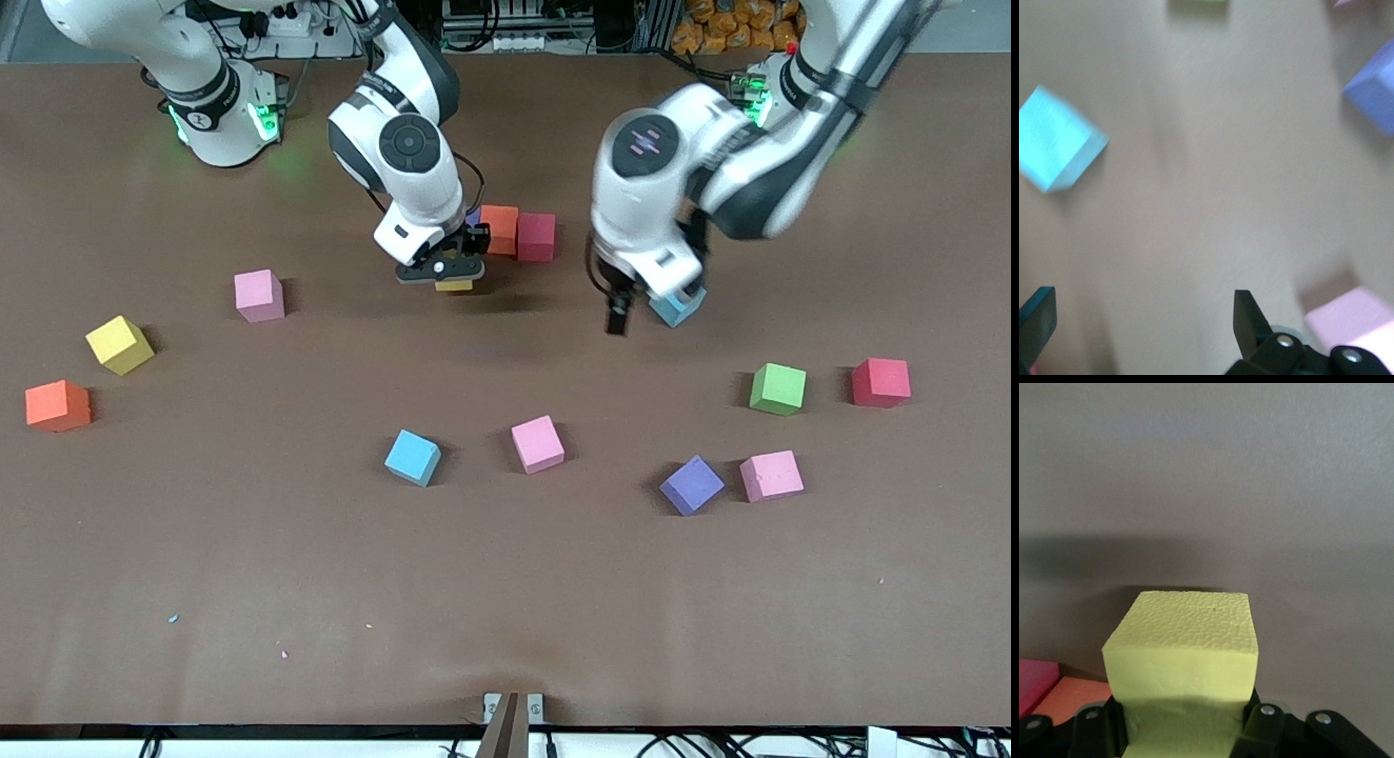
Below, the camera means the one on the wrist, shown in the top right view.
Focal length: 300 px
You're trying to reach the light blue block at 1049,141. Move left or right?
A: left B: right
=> A
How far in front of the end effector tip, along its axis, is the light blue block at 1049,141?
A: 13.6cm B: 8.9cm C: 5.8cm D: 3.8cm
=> B
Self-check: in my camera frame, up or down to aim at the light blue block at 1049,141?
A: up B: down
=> A
